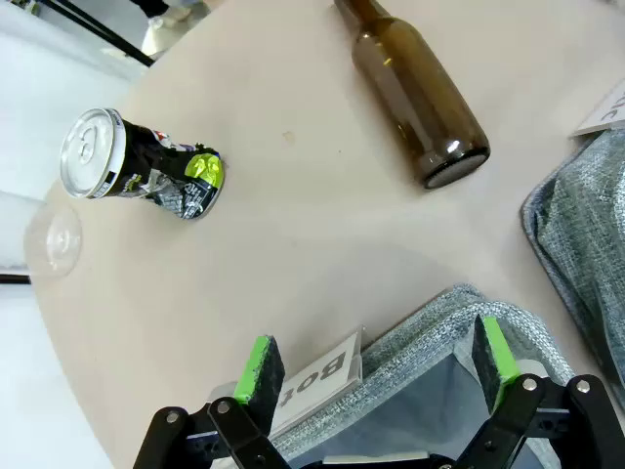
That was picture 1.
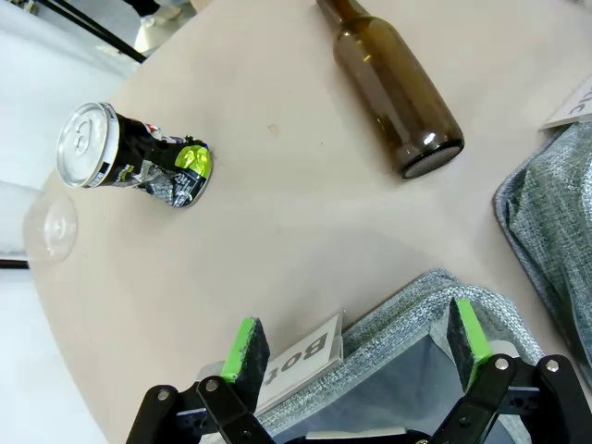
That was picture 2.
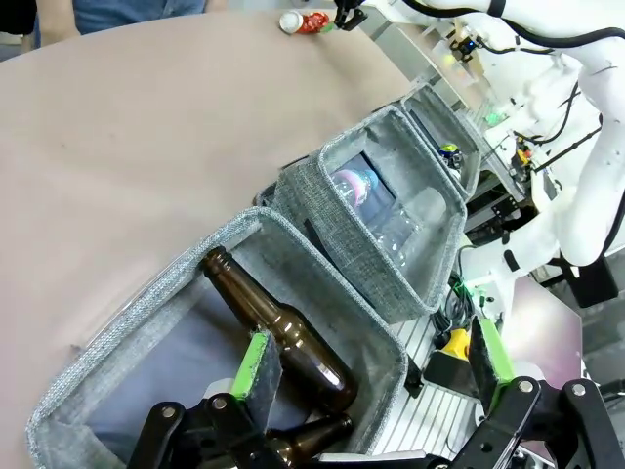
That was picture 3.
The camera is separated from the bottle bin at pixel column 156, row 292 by 23.1 cm.
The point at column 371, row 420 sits 29.9 cm from the camera.
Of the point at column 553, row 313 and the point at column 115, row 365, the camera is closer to the point at column 115, row 365.
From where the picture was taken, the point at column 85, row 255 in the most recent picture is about 27.6 cm away.
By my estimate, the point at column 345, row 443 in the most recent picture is 30.1 cm from the camera.
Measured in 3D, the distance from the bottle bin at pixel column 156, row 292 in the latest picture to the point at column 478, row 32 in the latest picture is 186.9 cm.
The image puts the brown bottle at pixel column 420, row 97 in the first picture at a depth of 19.9 cm.
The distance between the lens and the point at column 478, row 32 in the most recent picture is 143.4 cm.
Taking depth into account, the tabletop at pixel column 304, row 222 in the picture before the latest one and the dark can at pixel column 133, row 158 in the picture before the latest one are 13.4 cm apart.
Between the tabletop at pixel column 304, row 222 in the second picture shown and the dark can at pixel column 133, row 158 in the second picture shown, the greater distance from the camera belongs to the tabletop.
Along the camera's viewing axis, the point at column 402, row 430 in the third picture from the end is 22.2 cm out.
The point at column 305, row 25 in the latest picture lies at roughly 63.4 cm from the camera.
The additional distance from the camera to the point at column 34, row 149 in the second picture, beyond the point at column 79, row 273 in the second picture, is 43.0 cm.
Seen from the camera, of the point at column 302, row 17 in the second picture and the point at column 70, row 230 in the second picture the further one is the point at column 70, row 230 in the second picture.
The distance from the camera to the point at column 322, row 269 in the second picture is 25.2 cm.
